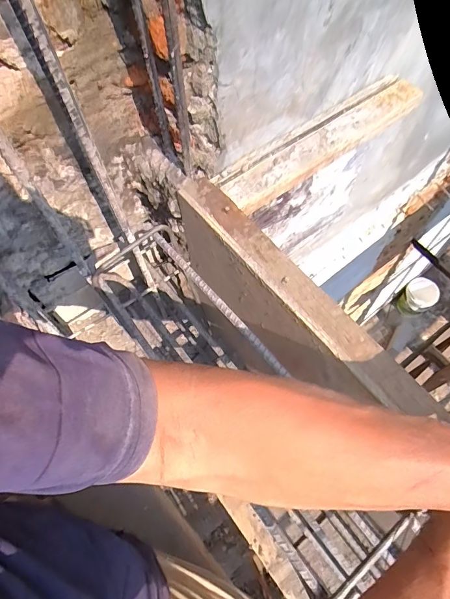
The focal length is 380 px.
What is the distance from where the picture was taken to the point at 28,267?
628 mm

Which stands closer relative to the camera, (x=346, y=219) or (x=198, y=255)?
(x=198, y=255)

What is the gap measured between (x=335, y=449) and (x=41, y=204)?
0.399m

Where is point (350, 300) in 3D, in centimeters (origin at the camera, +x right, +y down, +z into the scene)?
(83.4, 0.6, 251.1)

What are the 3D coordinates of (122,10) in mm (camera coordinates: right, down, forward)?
(-119, -336, 439)

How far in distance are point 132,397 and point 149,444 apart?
0.092ft

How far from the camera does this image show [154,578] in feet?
1.337

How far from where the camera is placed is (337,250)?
1.319 metres

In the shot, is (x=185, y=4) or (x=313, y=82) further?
(x=313, y=82)

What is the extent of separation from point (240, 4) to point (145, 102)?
0.193 metres

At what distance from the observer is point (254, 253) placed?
0.496 m

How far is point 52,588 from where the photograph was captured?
335 mm

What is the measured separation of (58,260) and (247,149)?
383 millimetres

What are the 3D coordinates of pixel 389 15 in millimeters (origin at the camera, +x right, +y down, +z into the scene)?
(250, -433, 576)

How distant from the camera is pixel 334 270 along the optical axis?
1583 millimetres

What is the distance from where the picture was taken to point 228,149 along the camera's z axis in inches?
21.76

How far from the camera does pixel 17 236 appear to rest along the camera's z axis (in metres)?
0.571

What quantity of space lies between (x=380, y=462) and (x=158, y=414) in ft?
0.430

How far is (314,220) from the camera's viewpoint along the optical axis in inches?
35.77

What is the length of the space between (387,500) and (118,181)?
570 millimetres

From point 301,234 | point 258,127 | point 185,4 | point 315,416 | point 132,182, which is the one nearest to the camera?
point 315,416

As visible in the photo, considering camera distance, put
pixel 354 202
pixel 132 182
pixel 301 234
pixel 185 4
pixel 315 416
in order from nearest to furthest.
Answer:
pixel 315 416 < pixel 185 4 < pixel 132 182 < pixel 301 234 < pixel 354 202

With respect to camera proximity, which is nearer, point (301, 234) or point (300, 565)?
point (300, 565)
